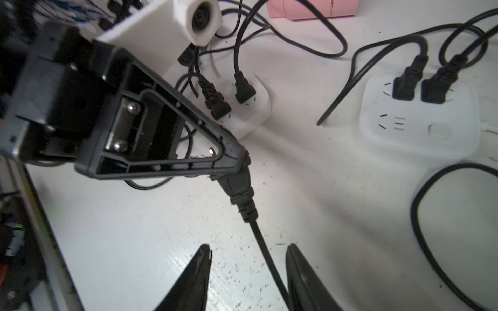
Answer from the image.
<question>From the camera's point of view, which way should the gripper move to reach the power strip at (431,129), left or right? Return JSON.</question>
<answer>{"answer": "right"}</answer>
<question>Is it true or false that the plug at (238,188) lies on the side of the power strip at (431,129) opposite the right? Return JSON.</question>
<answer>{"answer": "true"}</answer>
